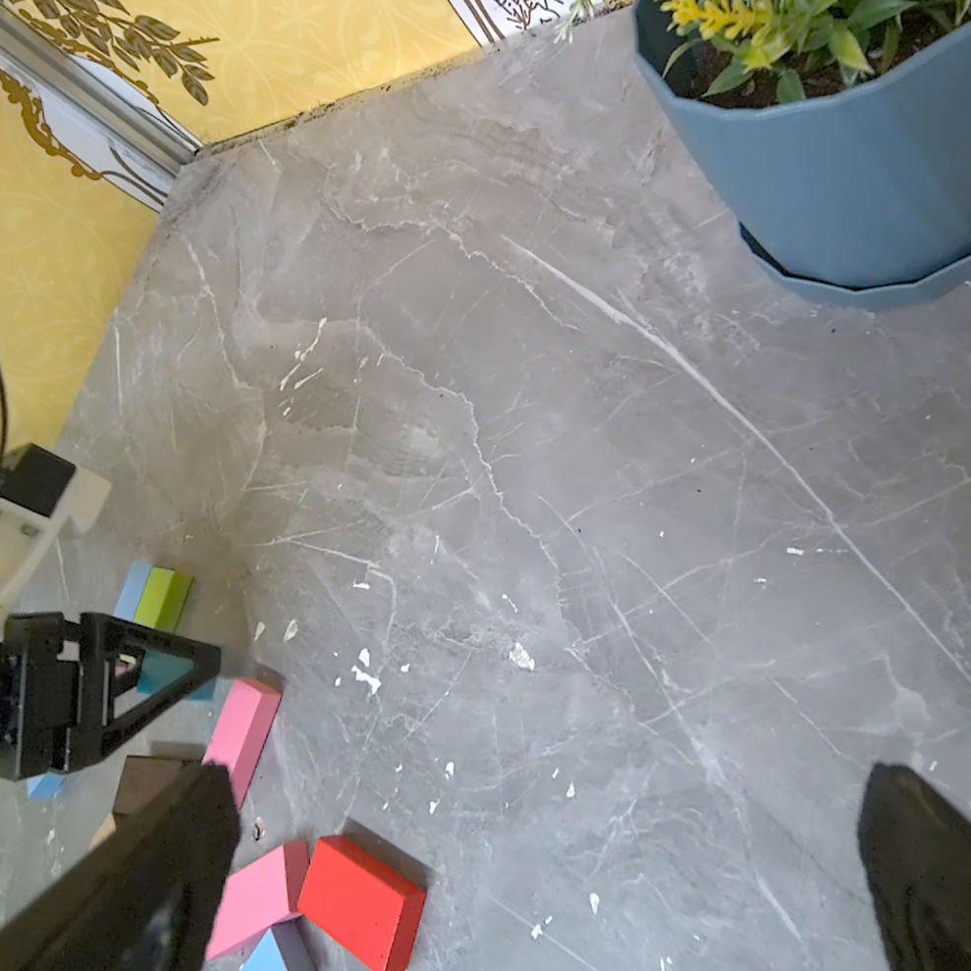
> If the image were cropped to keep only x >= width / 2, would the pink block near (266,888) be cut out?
yes
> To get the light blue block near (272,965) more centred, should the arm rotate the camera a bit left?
yes
